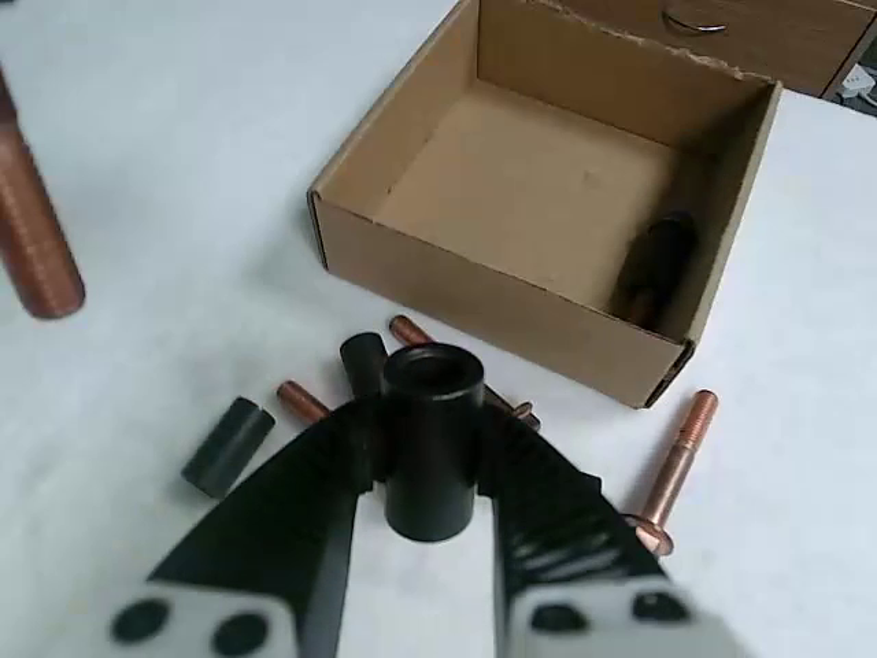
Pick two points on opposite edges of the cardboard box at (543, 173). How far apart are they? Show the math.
Actual size ≈ 15.3 cm
Opposite edges: (379, 100), (727, 255)
Size in the image = sqrt((727 - 379)^2 + (255 - 100)^2) = 381 px
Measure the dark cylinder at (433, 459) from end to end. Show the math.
Actual size ≈ 4.3 cm
Opposite edges: (433, 343), (433, 540)
Size in the image = 540 - 343 = 197 px
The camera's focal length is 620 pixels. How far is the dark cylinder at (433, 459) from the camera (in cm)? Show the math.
Depth = focal length * actual size / size in the image = 620 * 4.3 / 197 = 13.5 cm
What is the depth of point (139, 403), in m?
0.24
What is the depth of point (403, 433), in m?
0.12
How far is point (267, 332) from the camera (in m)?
0.26
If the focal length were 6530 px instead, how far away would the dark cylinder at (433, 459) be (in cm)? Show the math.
Depth = focal length * actual size / size in the image = 6530 * 4.3 / 197 = 142.5 cm
